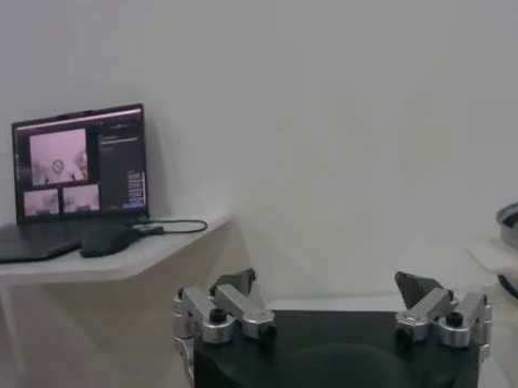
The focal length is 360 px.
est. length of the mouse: 102 mm
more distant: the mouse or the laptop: The laptop
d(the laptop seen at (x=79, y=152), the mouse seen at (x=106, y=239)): 387 mm
